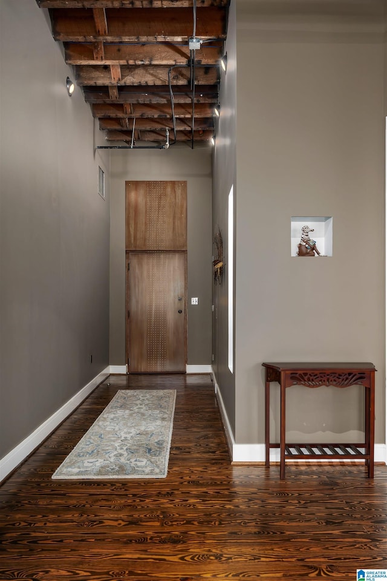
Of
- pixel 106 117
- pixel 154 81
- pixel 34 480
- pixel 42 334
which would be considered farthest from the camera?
pixel 106 117

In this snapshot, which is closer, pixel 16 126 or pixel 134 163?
pixel 16 126

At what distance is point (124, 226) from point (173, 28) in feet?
9.79

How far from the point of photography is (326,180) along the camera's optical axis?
2711mm

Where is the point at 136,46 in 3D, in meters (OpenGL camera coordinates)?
(-0.57, 2.42, -3.75)

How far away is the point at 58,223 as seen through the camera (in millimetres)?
3500

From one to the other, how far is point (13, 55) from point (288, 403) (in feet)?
10.0

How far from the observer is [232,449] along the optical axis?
2721mm

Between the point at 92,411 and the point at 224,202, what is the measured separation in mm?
2518

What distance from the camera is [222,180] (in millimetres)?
3967

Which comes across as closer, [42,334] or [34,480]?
[34,480]

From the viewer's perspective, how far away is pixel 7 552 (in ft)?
5.65

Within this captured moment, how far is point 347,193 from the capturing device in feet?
8.92

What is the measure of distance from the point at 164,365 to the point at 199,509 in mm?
3866

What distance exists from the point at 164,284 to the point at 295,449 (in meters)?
3.72

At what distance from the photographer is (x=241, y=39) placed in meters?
2.67

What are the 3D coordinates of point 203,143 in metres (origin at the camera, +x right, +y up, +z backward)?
(0.16, 2.30, -5.90)

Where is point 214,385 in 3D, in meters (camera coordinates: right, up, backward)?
(0.27, -1.25, -4.95)

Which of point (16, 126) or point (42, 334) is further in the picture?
point (42, 334)

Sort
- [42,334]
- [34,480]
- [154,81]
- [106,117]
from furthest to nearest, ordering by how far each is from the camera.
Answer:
[106,117] → [154,81] → [42,334] → [34,480]

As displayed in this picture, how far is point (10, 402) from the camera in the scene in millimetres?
2531

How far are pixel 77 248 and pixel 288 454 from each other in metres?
2.94

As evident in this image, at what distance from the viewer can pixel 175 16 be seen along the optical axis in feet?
11.3
